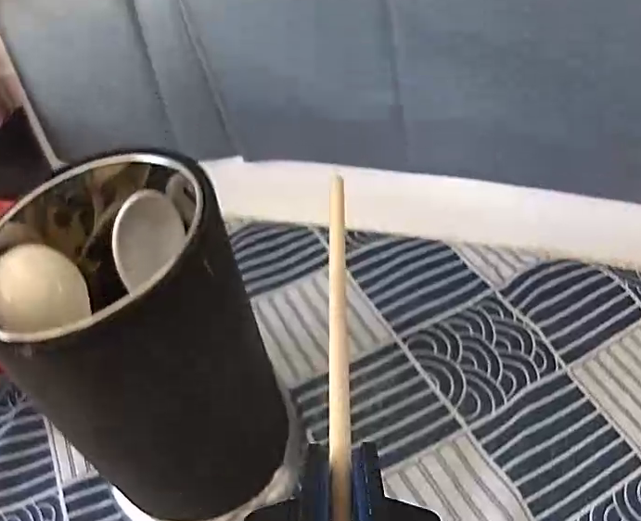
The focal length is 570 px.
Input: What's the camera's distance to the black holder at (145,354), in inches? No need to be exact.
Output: 7 inches
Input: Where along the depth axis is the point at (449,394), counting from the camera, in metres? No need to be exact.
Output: 0.31 metres
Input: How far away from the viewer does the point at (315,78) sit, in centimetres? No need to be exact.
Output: 41 centimetres
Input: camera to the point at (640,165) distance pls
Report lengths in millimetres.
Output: 357 millimetres
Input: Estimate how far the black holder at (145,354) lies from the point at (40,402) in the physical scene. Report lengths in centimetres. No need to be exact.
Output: 5 centimetres
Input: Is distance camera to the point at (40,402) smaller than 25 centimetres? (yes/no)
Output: yes
